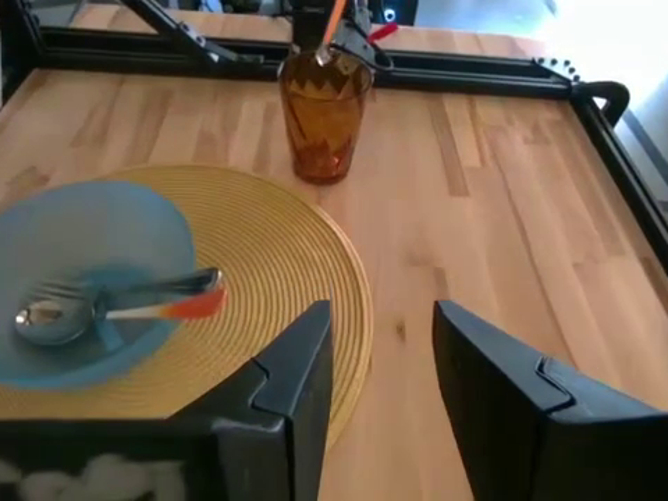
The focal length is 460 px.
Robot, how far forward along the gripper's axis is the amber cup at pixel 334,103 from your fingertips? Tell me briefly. The amber cup at pixel 334,103: 32.1 centimetres.
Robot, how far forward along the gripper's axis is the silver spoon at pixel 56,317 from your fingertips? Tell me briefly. The silver spoon at pixel 56,317: 20.5 centimetres.
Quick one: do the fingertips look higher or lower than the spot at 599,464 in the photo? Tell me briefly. The fingertips are higher in the photo.
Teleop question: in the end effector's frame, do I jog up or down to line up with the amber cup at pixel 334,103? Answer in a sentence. In the tool frame, the vertical direction toward the amber cup at pixel 334,103 is up.
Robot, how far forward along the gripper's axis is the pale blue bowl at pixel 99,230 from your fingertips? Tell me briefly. The pale blue bowl at pixel 99,230: 26.0 centimetres.
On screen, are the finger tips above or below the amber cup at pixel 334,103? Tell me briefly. The finger tips appear below the amber cup at pixel 334,103 in the camera image.
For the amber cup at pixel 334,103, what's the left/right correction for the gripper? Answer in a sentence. It's 2.5 centimetres left.
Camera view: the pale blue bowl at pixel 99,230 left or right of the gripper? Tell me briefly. Left, I think.
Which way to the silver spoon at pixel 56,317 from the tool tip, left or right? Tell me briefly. left
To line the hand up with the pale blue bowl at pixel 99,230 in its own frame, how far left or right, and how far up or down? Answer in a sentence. The gripper should go 21.9 centimetres left and 6.2 centimetres down.
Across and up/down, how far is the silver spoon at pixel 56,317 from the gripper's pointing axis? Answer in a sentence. To center the silver spoon at pixel 56,317 on the tool axis, the gripper moves 23.5 centimetres left and 11.5 centimetres down.
